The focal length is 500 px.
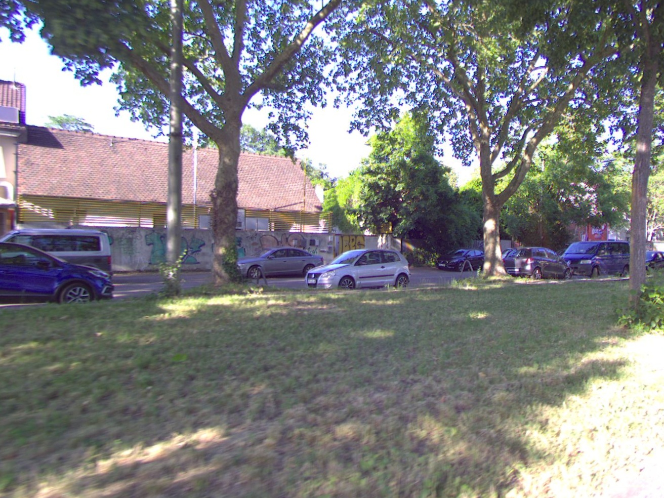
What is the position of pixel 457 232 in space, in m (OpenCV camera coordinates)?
(8.27, -1.08, 32.46)

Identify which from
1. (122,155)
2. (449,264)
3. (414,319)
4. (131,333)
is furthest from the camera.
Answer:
(449,264)

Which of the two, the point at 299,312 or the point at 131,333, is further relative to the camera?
the point at 299,312

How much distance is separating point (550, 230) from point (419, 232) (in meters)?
11.5

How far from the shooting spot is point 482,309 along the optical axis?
31.1 ft

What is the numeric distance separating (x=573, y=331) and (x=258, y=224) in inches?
852

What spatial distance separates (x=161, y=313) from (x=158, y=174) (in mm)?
20961

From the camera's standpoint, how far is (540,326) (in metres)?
7.96

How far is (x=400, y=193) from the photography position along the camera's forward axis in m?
31.7

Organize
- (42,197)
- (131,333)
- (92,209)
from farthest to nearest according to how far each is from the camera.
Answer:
(92,209), (42,197), (131,333)

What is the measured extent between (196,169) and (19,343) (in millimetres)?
24012

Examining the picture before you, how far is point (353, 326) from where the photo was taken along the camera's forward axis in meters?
7.66

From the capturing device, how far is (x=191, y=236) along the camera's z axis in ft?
82.9

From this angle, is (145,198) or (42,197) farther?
(145,198)

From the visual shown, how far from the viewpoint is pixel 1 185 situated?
25.0m

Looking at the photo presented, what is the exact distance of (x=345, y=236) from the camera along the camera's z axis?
101ft

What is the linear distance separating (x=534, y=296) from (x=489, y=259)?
8.82 meters

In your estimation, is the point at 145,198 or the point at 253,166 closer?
the point at 145,198

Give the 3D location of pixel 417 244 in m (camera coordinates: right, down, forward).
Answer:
(5.84, -0.32, 33.91)

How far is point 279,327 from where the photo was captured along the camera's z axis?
7.41m

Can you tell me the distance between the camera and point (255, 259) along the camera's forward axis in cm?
2327

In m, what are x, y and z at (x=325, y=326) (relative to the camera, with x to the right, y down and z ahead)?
(-0.09, 1.11, 7.54)

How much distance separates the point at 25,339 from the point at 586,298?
11069 millimetres
